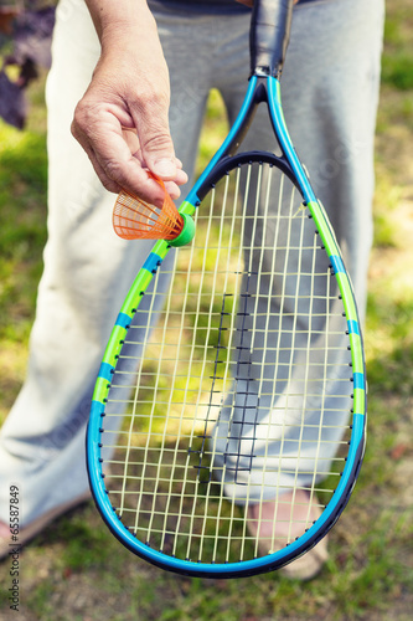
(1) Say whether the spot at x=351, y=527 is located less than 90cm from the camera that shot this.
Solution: No
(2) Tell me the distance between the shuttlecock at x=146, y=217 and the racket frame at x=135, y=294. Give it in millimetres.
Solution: 79
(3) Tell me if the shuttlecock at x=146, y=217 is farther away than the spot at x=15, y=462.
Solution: No
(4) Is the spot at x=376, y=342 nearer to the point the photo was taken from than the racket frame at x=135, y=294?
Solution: No
